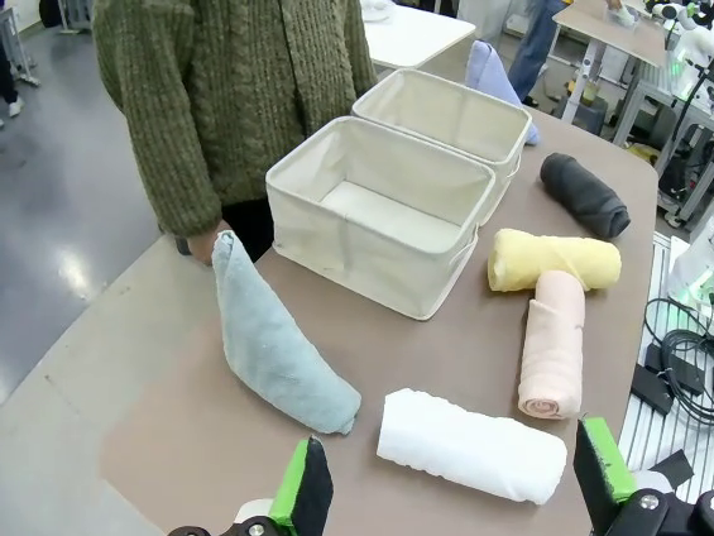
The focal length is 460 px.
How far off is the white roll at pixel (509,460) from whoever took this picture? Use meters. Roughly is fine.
It's about 0.47 m away.
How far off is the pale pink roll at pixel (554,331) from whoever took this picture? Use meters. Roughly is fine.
It's about 0.58 m away.
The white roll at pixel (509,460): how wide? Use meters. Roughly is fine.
It measures about 0.08 m.
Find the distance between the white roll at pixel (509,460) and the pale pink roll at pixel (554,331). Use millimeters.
About 189 mm, straight-line.
